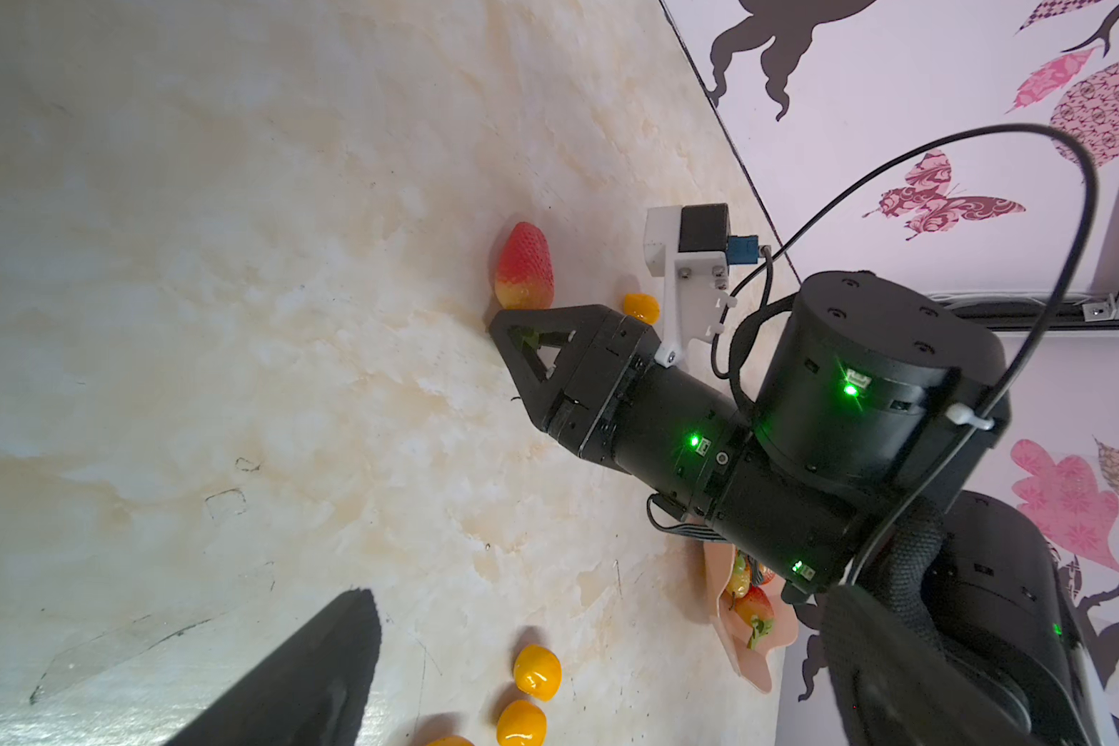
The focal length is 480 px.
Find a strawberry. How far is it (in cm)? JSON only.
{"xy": [525, 283], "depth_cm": 27.7}
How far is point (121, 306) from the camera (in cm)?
16.7
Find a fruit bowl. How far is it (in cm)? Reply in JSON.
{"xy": [748, 661], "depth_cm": 50.1}
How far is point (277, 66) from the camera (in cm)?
20.4
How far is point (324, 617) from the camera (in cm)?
8.5
